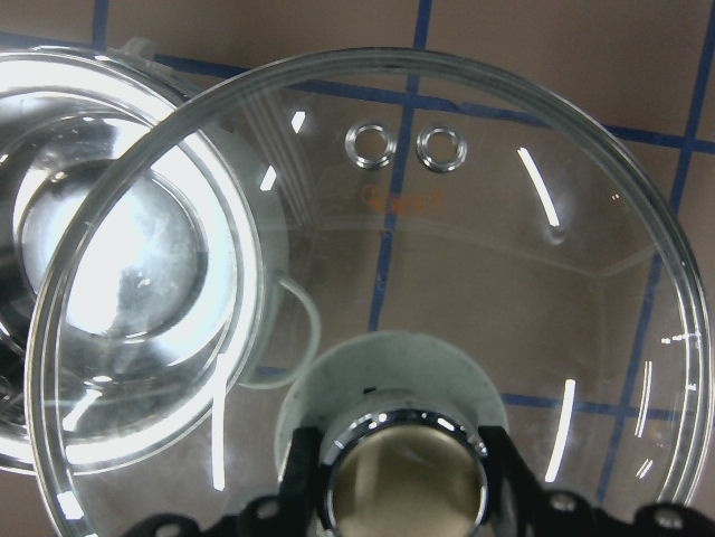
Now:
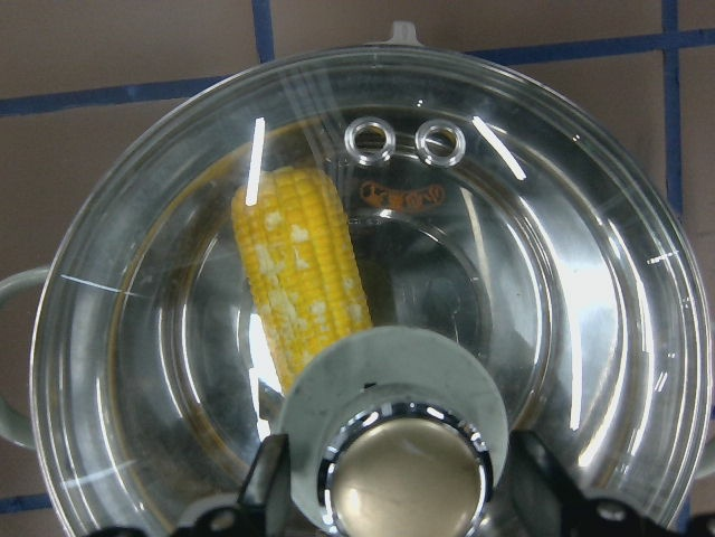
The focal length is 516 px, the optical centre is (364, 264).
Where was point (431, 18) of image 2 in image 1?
[227, 38]
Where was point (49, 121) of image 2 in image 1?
out of view
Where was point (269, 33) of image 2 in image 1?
[103, 18]
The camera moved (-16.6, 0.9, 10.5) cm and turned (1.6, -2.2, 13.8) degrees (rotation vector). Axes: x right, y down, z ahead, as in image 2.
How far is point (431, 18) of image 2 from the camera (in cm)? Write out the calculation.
In image 1: (227, 38)
Lens distortion: small
With the camera's turn undone = (227, 38) rotated by (-1.6, 2.2, -13.8) degrees = (202, 93)
Disparity in x = 202 - 431 = -229 px
Pixels from centre = 202 - 364 = -162 px
Depth = (focal length * move right - pixels from centre * move ahead) / disparity = (516 * (-16.6) - (-162) * 10.5) / (-229) = (-8565.6 - (-1701)) / (-229) = -6864.6 / (-229) = 30.0 cm
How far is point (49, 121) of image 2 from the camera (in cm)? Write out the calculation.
In image 1: out of view, so can't triangulate
Estimated depth ≈ 29.6 cm
